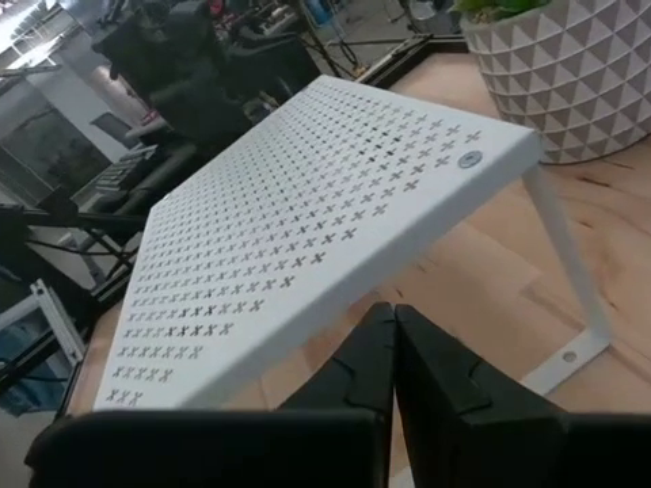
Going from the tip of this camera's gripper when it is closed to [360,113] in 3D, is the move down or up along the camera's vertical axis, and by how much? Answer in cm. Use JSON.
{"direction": "up", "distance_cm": 10.3}

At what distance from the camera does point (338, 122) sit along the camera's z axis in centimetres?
29.7

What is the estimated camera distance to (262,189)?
0.290 m

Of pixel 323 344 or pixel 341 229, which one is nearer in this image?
pixel 341 229

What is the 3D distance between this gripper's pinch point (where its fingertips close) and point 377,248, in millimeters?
57

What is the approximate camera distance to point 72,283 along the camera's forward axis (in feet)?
2.477

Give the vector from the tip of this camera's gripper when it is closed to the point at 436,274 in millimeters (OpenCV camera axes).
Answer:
(71, 5, 238)

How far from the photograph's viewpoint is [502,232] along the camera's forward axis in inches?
13.12

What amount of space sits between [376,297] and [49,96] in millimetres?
4762

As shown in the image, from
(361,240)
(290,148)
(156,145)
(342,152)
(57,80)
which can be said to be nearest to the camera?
(361,240)

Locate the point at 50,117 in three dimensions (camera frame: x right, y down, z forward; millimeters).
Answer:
(-2519, -1167, 4185)

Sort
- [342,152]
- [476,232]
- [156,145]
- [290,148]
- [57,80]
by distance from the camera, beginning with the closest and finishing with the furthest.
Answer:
[342,152] → [290,148] → [476,232] → [156,145] → [57,80]

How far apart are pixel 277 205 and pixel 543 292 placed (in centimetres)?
17.6

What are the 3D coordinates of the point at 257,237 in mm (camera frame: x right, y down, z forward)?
(-36, -3, 237)

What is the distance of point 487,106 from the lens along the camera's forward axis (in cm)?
49.6

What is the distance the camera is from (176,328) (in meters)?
0.212

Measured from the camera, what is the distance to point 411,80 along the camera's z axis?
71.2cm

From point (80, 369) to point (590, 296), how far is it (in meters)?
0.673

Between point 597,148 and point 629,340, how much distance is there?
6.50 inches

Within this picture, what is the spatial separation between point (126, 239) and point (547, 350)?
0.748 m

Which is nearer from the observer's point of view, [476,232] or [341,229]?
[341,229]

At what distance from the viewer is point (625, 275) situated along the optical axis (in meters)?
0.247

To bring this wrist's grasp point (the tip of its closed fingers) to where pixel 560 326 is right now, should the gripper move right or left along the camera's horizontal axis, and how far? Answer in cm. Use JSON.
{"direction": "right", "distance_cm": 12.1}

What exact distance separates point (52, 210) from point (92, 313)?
187mm

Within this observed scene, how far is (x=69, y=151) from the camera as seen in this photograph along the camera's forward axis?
4.291m

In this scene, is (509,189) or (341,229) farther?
(509,189)

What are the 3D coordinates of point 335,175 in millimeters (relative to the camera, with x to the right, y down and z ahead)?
(6, -37, 237)
